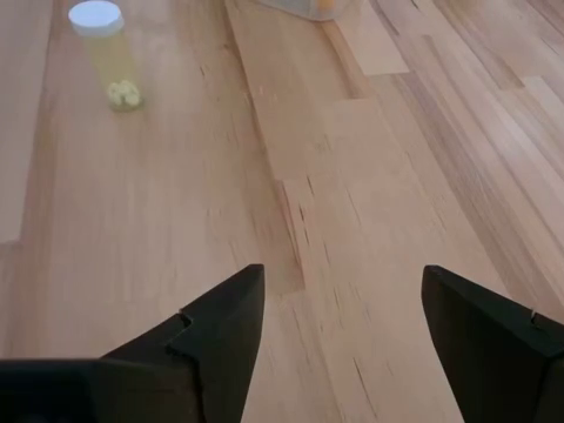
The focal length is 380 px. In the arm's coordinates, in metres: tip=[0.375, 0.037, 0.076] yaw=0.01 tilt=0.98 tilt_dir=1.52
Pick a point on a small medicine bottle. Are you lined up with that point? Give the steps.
Small medicine bottle: pixel (96, 19)
Going straight down, the gripper lands at: (316, 362)
Error right in the image ≈ -0.130 m
Error up in the image ≈ 0.160 m
Image right, in the arm's axes = (cos(yaw), sin(yaw)) = (cos(0.01), sin(0.01)) = (1.000, 0.010)
Image up, in the arm's axes = (-sin(yaw), cos(yaw)) = (-0.010, 1.000)
Move = error right × image right + error up × image up = -0.130 × (1.000, 0.010) + 0.160 × (-0.010, 1.000) = (-0.132, 0.159) m
Target = tip + move = (0.375, 0.037) + (-0.132, 0.159) = (0.243, 0.196) m
Length of the move = √((-0.132)² + 0.159²) = 0.207 m
Lined up (within 0.02 m)? 0.207 ≥ 0.02, so no
